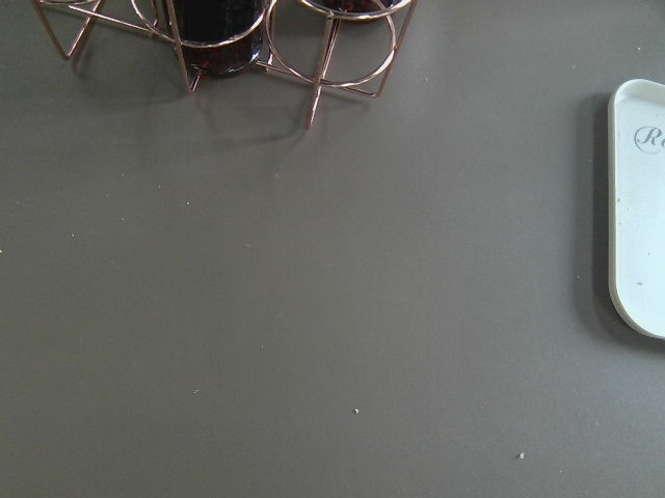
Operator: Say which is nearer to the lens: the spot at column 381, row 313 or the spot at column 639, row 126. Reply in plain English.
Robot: The spot at column 381, row 313 sits closer.
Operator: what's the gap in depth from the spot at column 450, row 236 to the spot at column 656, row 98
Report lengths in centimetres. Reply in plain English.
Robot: Looks like 6.2 cm.
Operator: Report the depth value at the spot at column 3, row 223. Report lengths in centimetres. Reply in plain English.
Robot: 30.4 cm from the camera.
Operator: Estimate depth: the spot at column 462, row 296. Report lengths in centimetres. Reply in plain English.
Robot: Roughly 34.1 cm from the viewpoint.
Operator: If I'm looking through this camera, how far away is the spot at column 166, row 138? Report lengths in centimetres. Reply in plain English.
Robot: Around 33.8 cm.
